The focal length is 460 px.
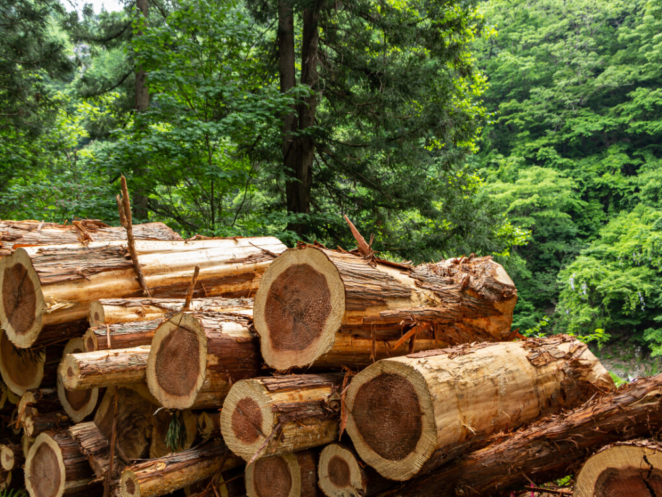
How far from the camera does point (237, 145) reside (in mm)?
8412

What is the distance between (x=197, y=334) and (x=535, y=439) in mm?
1896

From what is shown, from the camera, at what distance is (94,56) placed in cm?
1156

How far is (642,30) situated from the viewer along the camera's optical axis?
22987 mm

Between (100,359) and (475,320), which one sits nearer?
(100,359)

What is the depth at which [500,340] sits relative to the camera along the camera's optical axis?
3503mm

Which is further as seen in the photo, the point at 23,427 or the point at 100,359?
the point at 23,427

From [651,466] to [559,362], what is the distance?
4.18 ft

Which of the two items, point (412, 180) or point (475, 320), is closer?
point (475, 320)

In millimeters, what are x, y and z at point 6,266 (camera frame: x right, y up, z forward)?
(-2370, -131, 3285)

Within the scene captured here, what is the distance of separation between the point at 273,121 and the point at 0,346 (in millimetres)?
5049

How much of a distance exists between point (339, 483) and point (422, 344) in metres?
0.99

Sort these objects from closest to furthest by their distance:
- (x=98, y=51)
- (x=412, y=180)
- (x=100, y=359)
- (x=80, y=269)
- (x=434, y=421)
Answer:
(x=434, y=421) < (x=100, y=359) < (x=80, y=269) < (x=412, y=180) < (x=98, y=51)

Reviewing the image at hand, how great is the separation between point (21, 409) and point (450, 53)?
8.63 m

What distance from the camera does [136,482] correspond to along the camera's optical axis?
2259 mm

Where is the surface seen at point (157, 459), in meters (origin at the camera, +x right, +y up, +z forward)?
(-0.93, -1.13, 2.44)

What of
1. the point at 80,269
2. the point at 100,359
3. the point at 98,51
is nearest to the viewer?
the point at 100,359

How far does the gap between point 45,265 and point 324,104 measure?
24.3 ft

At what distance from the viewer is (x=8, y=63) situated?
9676mm

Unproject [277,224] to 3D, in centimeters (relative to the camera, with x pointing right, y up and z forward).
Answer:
(-96, 42, 818)

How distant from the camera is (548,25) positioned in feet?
85.6

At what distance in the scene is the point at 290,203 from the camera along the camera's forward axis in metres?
9.20

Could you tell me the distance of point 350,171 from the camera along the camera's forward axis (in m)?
9.28
